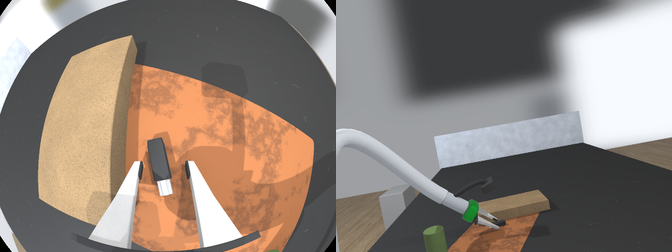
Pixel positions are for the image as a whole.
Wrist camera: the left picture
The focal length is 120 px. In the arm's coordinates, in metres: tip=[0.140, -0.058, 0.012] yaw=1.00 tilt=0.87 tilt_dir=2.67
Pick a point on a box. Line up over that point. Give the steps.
Box: at (87, 132)
Spot straight below the gripper: (165, 163)
Error right in the picture ≈ -0.072 m
Error up in the picture ≈ 0.026 m
Picture right, in the arm's axes = (cos(yaw), sin(yaw)) = (cos(1.00), sin(1.00)) = (0.540, 0.841)
Picture up, in the arm's axes = (-sin(yaw), cos(yaw)) = (-0.841, 0.540)
Move = error right × picture right + error up × picture up = -0.072 × (0.540, 0.841) + 0.026 × (-0.841, 0.540) = (-0.061, -0.047) m
New position = tip + move = (0.140, -0.058) + (-0.061, -0.047) = (0.079, -0.105) m
Distance to move = √((-0.061)² + (-0.047)²) = 0.077 m
Lined up before moving (within 0.02 m)? 0.077 ≥ 0.02, so no
